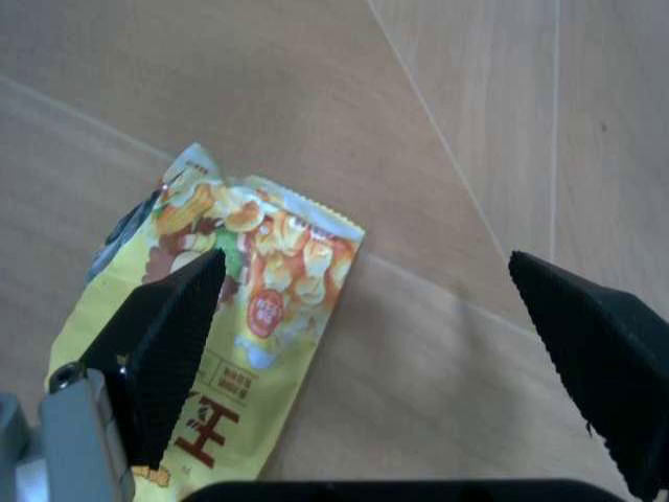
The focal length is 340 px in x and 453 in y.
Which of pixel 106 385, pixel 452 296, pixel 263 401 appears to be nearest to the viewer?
pixel 106 385

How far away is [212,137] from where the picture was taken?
0.650 feet

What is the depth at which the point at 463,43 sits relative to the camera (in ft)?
0.816

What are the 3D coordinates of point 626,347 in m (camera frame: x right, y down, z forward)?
(0.067, 0.016, 0.076)

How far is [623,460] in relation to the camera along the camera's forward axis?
78 mm

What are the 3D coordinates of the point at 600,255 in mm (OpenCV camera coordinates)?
(169, 0, 210)

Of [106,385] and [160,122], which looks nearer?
[106,385]

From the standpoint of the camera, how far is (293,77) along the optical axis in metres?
0.218

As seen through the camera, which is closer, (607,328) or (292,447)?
(607,328)

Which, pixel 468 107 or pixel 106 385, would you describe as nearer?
pixel 106 385

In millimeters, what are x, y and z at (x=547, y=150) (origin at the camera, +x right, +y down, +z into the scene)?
(148, -54, 229)

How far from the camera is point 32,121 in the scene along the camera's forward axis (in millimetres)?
188

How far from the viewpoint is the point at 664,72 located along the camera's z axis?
271 millimetres

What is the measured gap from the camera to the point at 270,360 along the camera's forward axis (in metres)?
0.150

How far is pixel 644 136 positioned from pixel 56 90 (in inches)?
15.43

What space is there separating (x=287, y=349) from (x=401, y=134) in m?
0.127

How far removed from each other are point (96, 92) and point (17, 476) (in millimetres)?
185

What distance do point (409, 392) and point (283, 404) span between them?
65 millimetres

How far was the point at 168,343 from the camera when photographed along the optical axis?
0.273 ft

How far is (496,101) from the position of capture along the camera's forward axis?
0.773 ft

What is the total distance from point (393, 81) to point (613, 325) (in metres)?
0.181

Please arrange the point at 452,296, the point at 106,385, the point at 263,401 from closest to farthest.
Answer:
the point at 106,385
the point at 263,401
the point at 452,296

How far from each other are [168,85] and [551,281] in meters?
0.211
